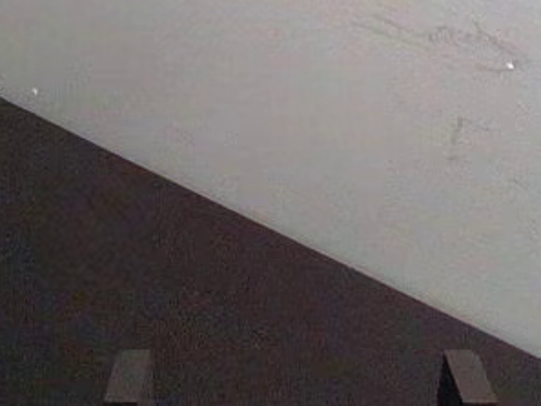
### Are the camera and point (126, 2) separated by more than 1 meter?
Nope.

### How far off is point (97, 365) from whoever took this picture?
0.315 meters.

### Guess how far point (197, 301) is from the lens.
0.369 meters.

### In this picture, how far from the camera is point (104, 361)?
0.317 meters.

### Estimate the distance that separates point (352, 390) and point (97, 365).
0.124 meters.

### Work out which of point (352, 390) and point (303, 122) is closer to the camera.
Point (352, 390).

